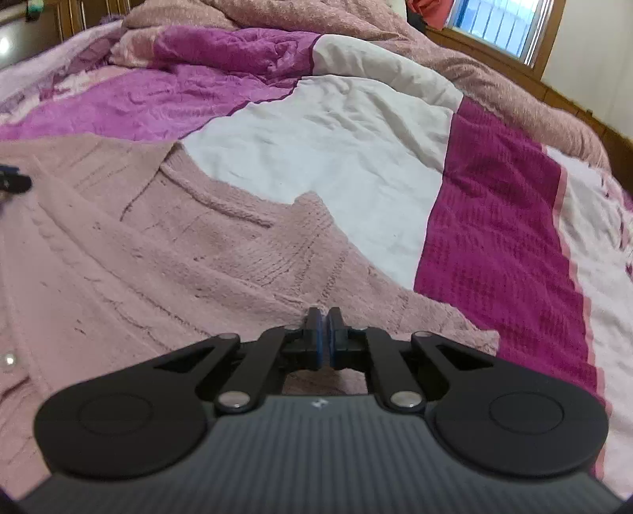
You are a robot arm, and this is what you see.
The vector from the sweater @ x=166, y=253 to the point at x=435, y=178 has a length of 313 mm.
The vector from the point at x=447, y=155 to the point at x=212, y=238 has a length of 326 mm.
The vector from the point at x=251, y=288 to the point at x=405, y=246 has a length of 128 mm.
